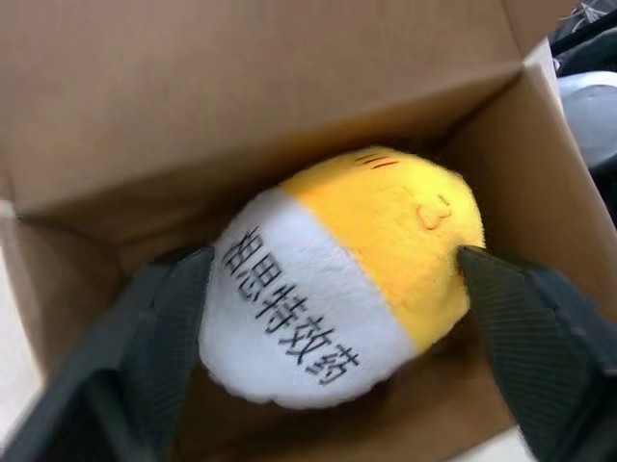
depth of pixel [319, 385]
[1] 10 cm
[2] 18 cm
[3] 33 cm
[1] 10 cm
If I drew a straight line from the yellow toy at [337, 308] to pixel [223, 129], how long would it be?
[1] 5 cm
[2] 3 cm
[3] 11 cm
[1] 5 cm
Estimate the distance from the camera to pixel [356, 283].
[1] 5 cm
[2] 9 cm
[3] 3 cm
[4] 2 cm
[2] 9 cm
the depth at the yellow toy at [337, 308]?
[1] 6 cm
[2] 3 cm
[3] 10 cm
[3] 10 cm
What depth does the camera see pixel [223, 129] at?
[1] 9 cm
[2] 17 cm
[1] 9 cm
So how far away from us is pixel [18, 277] in this picture?
[1] 5 cm
[2] 2 cm
[3] 3 cm
[4] 8 cm
[4] 8 cm
distance from camera to pixel [35, 334]?
[1] 4 cm
[2] 8 cm
[2] 8 cm
